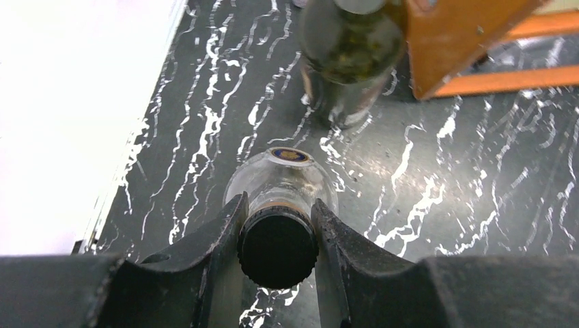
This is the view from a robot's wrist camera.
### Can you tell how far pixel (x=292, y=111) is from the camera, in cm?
approx. 38.2 cm

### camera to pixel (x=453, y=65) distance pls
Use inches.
approx. 9.9 in

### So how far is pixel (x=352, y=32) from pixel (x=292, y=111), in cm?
approx. 21.2 cm

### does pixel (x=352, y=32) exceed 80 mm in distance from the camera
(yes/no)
yes

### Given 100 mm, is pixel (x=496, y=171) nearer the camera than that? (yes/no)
no

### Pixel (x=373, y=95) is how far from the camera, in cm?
approx. 25.2 cm

